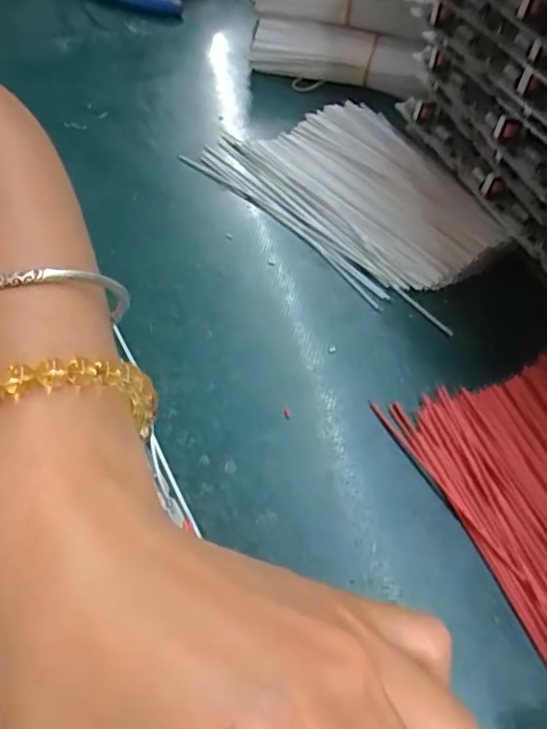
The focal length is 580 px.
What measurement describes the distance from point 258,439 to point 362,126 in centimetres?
21.8

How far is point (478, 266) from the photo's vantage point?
275mm

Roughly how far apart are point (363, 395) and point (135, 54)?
1.061ft

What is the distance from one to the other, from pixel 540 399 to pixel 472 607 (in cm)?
8.4

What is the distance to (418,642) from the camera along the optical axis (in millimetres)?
146

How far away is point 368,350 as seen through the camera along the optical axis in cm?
25.0

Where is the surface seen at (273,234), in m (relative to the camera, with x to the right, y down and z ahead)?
(0.000, -0.067, 0.299)

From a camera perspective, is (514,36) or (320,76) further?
(320,76)

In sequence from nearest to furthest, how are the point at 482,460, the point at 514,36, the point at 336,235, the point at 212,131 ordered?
the point at 482,460, the point at 514,36, the point at 336,235, the point at 212,131

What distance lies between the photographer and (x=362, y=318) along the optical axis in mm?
261

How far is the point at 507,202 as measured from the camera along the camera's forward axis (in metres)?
0.292

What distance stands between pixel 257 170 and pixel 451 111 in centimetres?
11.1

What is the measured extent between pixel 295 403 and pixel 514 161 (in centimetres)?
15.6

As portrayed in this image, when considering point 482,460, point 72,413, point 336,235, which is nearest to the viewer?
point 72,413

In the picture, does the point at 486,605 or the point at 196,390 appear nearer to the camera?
the point at 486,605

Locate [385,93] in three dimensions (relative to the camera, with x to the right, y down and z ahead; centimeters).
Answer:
(7.2, -17.6, 37.4)

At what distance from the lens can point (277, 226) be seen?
0.302 m

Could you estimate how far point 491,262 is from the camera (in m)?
0.277

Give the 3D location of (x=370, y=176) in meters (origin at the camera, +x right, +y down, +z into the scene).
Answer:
(0.053, -0.104, 0.319)

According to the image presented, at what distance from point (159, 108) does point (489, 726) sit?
0.356 m

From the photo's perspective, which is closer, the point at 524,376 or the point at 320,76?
the point at 524,376

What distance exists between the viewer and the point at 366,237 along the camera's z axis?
0.296m

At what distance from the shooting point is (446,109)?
32.1cm
